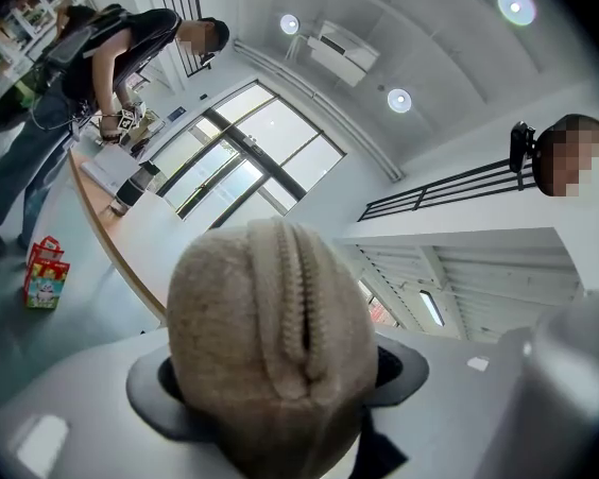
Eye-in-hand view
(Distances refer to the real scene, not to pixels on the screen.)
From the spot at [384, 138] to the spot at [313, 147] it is 2.0 m.
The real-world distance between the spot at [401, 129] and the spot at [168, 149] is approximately 6.0 m.
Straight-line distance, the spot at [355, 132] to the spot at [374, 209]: 2.0 m.
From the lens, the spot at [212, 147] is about 3.2 m away.
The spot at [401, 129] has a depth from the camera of 3.4 m.
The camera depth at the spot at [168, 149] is 2.9 m.
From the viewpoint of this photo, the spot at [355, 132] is 3.5 m away.
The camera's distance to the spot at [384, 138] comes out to 3.8 m.
